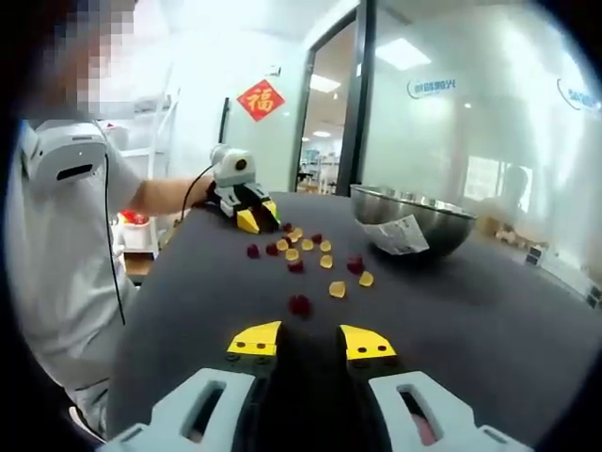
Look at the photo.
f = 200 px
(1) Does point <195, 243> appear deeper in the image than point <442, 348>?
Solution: Yes
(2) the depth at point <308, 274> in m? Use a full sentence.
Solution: In this image, the depth of point <308, 274> is roughly 0.199 m.
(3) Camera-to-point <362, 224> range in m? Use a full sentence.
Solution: Measured from the camera, point <362, 224> is 0.262 m away.
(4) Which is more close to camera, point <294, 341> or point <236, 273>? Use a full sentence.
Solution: Checking point <294, 341> against point <236, 273>, the one with less depth is point <294, 341>.
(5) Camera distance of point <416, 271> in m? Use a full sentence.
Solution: The distance between the lens and point <416, 271> is 0.230 m.
